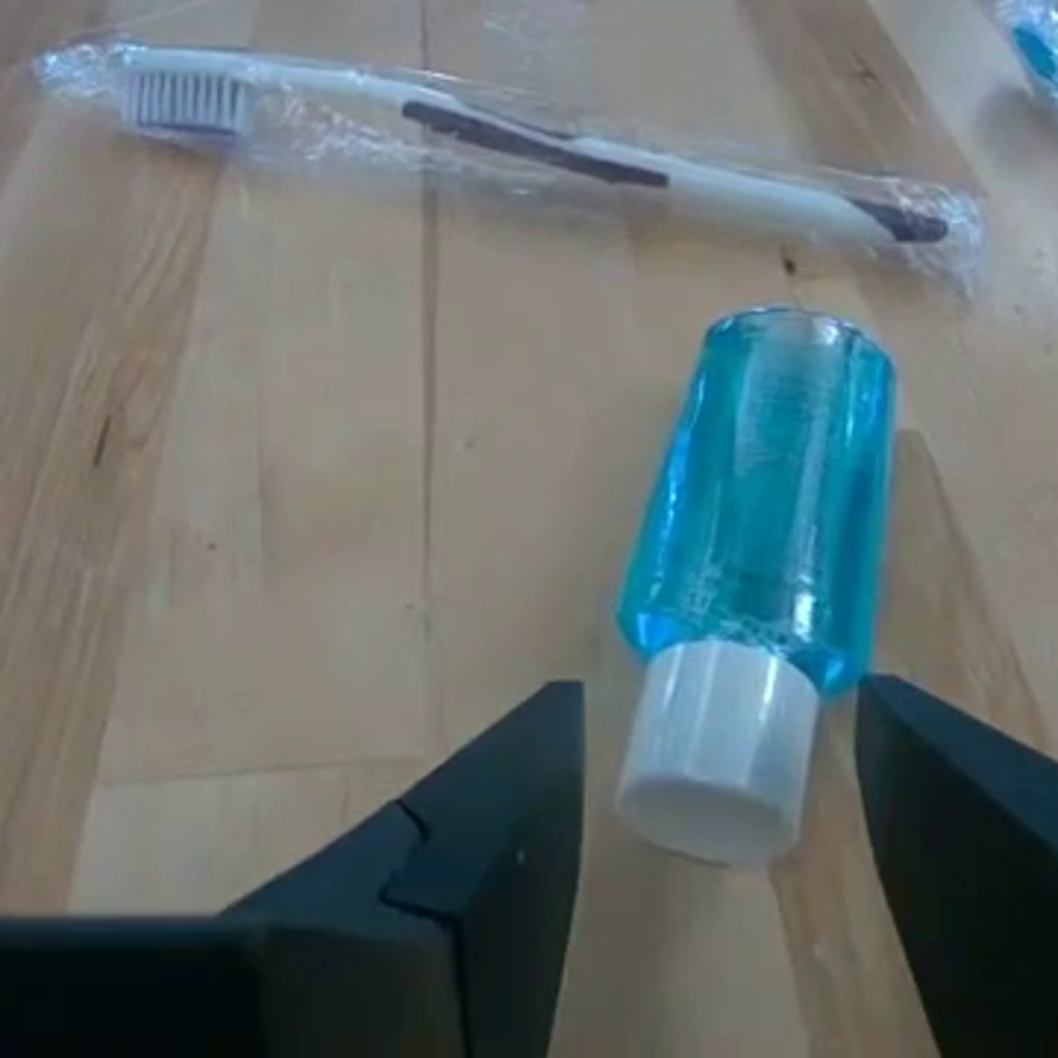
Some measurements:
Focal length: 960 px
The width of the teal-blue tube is 3.4 centimeters.
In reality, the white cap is 2.1 centimeters wide.
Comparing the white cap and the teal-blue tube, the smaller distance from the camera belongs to the white cap.
